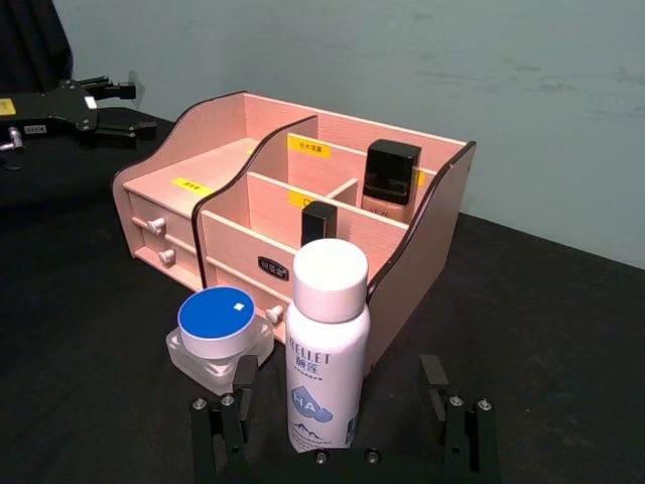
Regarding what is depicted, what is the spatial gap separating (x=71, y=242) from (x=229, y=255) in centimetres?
22.8

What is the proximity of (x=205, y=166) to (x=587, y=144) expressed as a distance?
41.0 centimetres

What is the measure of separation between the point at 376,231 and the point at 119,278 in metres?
0.26

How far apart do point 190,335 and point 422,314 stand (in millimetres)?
205

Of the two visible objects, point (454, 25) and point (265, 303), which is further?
point (454, 25)

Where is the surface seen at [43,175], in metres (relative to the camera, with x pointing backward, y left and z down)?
(-0.575, 0.404, -0.097)

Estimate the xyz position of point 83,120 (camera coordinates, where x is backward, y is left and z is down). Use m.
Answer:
(-0.396, 0.239, -0.123)

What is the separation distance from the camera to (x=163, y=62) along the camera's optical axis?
0.74 m

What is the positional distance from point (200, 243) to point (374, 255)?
148 mm

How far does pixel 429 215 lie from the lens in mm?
293

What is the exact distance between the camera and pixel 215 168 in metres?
0.41

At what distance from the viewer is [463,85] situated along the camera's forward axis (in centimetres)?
46.7

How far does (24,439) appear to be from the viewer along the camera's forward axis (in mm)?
256

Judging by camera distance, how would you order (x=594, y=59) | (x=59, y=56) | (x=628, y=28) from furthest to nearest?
(x=59, y=56), (x=594, y=59), (x=628, y=28)

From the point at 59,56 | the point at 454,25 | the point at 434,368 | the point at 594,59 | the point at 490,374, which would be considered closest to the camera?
the point at 434,368

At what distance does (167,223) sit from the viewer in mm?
366

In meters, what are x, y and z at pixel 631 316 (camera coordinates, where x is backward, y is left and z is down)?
(-0.368, -0.291, 0.069)

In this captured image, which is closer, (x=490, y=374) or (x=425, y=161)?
(x=490, y=374)

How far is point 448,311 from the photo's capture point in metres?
0.36

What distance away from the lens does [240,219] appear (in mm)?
371

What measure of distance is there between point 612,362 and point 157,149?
45.5 cm

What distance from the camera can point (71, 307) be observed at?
0.35 metres

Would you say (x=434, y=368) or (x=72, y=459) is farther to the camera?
(x=72, y=459)
